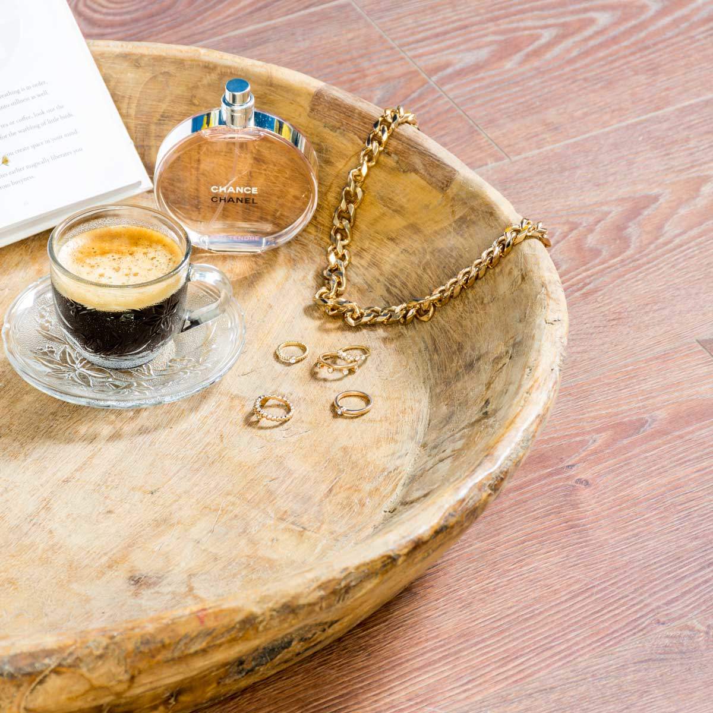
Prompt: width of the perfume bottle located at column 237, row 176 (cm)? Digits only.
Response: 9.3

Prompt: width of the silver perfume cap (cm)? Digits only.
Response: 1.8

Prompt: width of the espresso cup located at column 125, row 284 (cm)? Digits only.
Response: 8.1

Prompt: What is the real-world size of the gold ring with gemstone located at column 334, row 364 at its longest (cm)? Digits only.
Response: 2.2

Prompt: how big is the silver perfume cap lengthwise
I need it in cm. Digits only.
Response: 2.6

